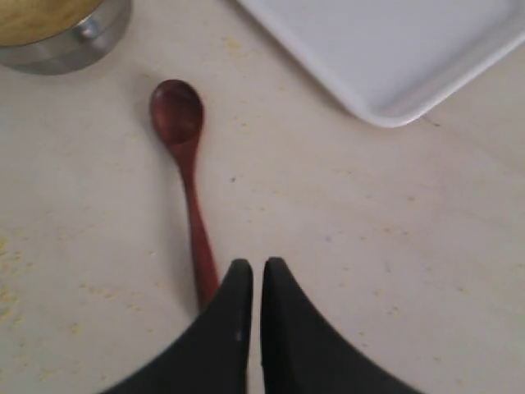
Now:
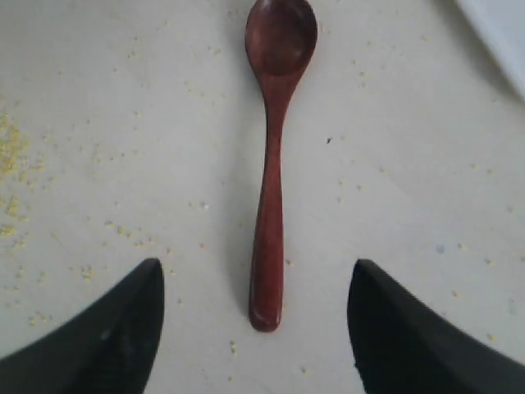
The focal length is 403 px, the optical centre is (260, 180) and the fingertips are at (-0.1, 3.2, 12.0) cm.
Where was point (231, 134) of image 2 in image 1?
[158, 194]
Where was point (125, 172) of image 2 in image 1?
[86, 244]
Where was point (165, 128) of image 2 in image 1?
[108, 202]
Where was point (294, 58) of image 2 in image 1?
[190, 128]
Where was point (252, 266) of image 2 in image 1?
[195, 287]
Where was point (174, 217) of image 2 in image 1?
[131, 268]
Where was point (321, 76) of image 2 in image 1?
[215, 135]
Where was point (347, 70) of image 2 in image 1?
[233, 125]
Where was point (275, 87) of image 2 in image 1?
[182, 151]
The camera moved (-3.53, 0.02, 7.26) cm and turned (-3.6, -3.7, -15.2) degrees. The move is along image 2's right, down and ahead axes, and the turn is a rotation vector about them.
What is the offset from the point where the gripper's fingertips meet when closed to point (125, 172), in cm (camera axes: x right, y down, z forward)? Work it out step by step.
In image 1: (86, 244)
Lens distortion: small
Corrected for the turn = (86, 244) rotated by (3.6, 3.7, 15.2) degrees = (110, 174)
Parallax in x = 110 - 125 = -15 px
Pixels from centre = 110 - 260 = -150 px
Depth = (focal length · move right - pixels from centre · move ahead) / parallax = (403 · (-3.53) - (-150) · 7.26) / (-15) = (-1422.59 - (-1089)) / (-15) = -333.59 / (-15) = 22.2 cm
Right of the camera = (x - centre x) · depth / focal length = (125 - 260) · 22.2 / 403 = -7.4 cm
Down from the camera = (y - centre y) · depth / focal length = (172 - 180) · 22.2 / 403 = -0.4 cm
Offset = (right, down, depth) - fingertips = (-7.4, -0.4, 22.2) - (-0.1, 3.2, 12.0) = (-7.3, -3.6, 10.2) cm
Would closing now pinch that exact spot? no
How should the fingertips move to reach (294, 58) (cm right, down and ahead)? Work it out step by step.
In image 1: (190, 128)
Lens distortion: small
Corrected for the turn = (190, 128) rotated by (3.6, 3.7, 15.2) degrees = (235, 90)
Parallax in x = 235 - 294 = -59 px
Pixels from centre = 235 - 260 = -25 px
Depth = (focal length · move right - pixels from centre · move ahead) / parallax = (403 · (-3.53) - (-25) · 7.26) / (-59) = (-1422.59 - (-181.5)) / (-59) = -1241.09 / (-59) = 21.0 cm
Right of the camera = (x - centre x) · depth / focal length = (294 - 260) · 21.0 / 403 = 1.8 cm
Down from the camera = (y - centre y) · depth / focal length = (58 - 180) · 21.0 / 403 = -6.4 cm
Offset = (right, down, depth) - fingertips = (1.8, -6.4, 21.0) - (-0.1, 3.2, 12.0) = (1.9, -9.6, 9.0) cm
Would closing now pinch that exact spot? no
